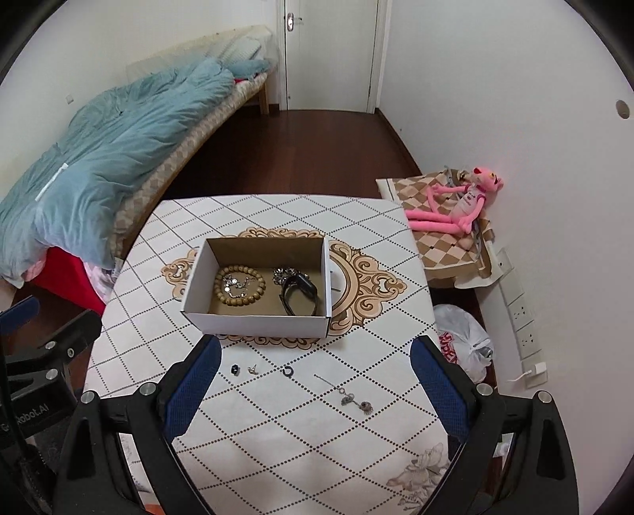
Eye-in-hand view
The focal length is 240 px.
Query: Depth check: which is nearer the camera, the spot at [364, 283] or the spot at [478, 292]?
Result: The spot at [364, 283].
Query: Depth check: which is nearer the camera, the spot at [247, 207] or the spot at [251, 73]?
Result: The spot at [247, 207].
Query: Depth check: which is nearer the camera, the spot at [338, 266] or the spot at [308, 344]?
Result: The spot at [308, 344].
